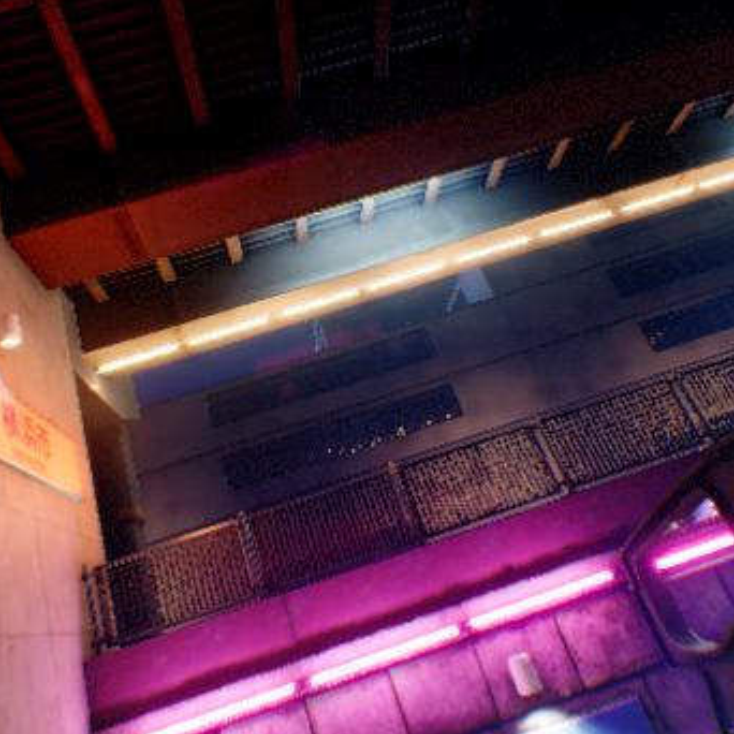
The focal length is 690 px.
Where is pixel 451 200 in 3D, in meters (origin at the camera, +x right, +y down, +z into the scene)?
(2.19, -4.50, 18.13)

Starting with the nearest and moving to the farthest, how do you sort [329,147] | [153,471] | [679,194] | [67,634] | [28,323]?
[67,634], [28,323], [329,147], [679,194], [153,471]

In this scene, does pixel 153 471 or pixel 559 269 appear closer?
pixel 153 471

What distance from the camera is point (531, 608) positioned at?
10347mm

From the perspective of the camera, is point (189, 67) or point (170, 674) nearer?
point (170, 674)

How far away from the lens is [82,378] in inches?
609

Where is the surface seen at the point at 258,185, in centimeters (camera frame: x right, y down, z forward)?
(-205, -343, 1236)

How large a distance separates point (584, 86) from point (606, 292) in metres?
23.5

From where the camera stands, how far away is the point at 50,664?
8.74m

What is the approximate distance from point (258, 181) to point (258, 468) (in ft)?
72.8

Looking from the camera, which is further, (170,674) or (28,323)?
(28,323)

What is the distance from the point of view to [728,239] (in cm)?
3773

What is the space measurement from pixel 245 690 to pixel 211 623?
3.21 ft

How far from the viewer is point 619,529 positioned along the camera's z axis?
1099 centimetres

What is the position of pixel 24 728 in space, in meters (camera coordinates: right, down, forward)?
(-3.72, 3.83, 7.64)

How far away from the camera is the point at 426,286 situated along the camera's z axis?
61.5m

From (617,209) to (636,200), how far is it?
552mm

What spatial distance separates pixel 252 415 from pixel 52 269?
20.5m

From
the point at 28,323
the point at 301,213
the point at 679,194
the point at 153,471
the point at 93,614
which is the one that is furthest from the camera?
the point at 153,471

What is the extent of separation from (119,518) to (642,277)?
28550 millimetres

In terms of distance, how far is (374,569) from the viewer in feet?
34.7

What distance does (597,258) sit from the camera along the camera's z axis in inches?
1420

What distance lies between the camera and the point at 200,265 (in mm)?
17122
